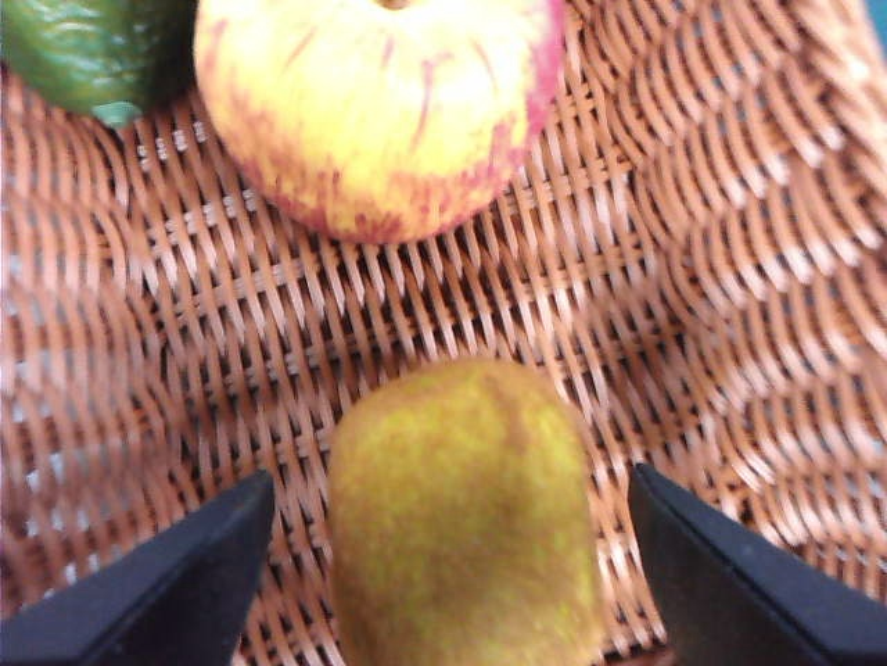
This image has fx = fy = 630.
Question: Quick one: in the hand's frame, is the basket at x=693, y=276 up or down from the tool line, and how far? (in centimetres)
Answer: up: 2.9 centimetres

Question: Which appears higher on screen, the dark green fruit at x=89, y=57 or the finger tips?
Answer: the dark green fruit at x=89, y=57

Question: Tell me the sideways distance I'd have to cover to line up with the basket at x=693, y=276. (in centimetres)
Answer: right: 5.9 centimetres

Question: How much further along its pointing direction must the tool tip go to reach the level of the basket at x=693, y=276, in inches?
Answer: 1.9 inches

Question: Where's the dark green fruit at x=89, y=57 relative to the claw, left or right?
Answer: left

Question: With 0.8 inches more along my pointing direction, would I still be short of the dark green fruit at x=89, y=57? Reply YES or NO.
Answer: YES

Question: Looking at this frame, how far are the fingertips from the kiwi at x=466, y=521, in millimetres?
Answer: 13 millimetres

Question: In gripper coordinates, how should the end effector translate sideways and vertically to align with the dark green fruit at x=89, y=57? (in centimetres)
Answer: left: 7.6 centimetres, up: 7.9 centimetres

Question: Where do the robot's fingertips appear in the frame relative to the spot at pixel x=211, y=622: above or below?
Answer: above

